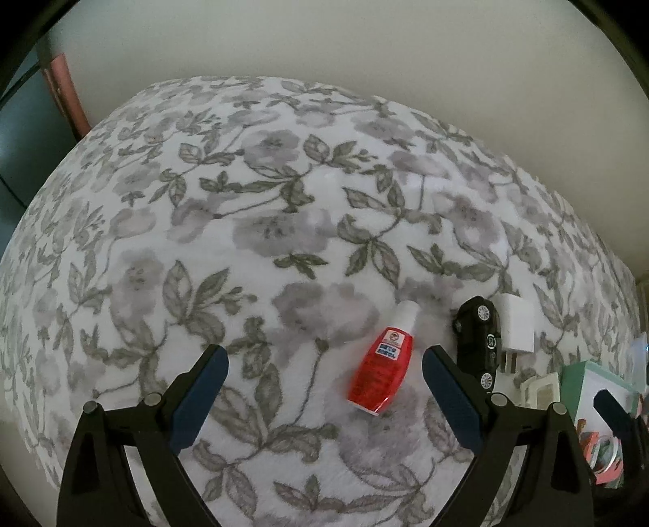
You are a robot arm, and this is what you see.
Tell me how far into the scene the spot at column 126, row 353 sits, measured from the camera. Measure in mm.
140 millimeters
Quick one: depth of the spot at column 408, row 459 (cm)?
12.5 centimeters
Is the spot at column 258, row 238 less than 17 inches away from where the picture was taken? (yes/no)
Yes
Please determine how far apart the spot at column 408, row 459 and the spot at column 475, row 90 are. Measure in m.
0.442 meters
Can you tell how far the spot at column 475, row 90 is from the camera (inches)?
9.2 inches
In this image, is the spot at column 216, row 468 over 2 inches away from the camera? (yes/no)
Yes
